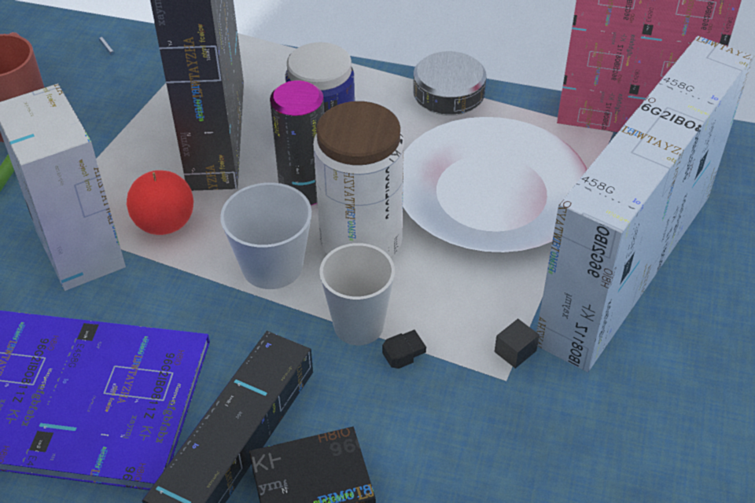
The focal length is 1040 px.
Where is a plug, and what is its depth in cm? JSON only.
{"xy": [403, 349], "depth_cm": 95.7}
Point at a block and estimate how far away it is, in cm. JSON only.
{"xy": [516, 343], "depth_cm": 95.2}
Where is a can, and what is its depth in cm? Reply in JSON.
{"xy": [296, 134], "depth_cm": 103.0}
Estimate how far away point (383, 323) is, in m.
0.979
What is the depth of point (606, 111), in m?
1.171
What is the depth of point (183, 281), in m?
1.039
